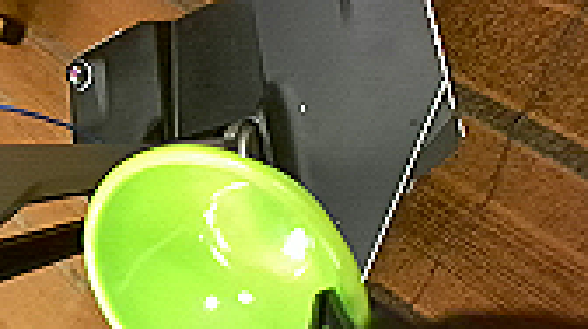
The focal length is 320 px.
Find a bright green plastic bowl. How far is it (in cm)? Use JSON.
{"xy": [215, 246], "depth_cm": 16.4}
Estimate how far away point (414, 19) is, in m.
0.39
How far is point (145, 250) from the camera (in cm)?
15.5
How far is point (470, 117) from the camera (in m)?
0.63
